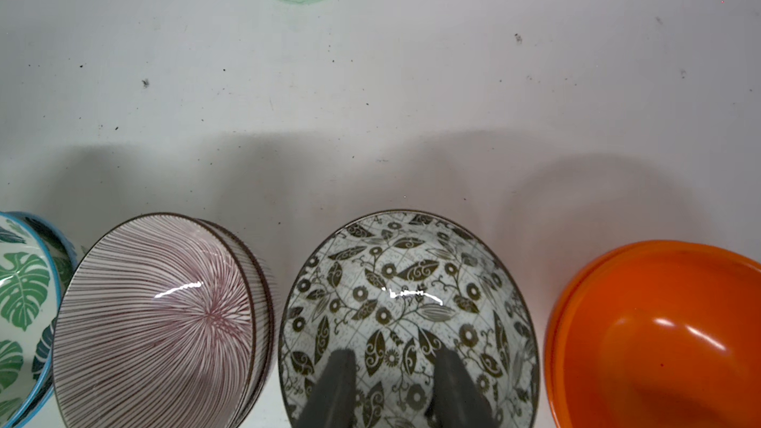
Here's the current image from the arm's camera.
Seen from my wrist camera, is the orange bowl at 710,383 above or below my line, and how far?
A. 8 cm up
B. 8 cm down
B.
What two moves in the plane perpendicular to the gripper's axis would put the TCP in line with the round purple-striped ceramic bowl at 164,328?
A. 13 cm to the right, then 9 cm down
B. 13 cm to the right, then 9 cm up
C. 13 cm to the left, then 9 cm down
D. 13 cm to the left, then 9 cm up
C.
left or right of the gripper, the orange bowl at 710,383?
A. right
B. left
A.
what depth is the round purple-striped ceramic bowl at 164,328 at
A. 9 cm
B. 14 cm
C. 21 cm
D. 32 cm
C.
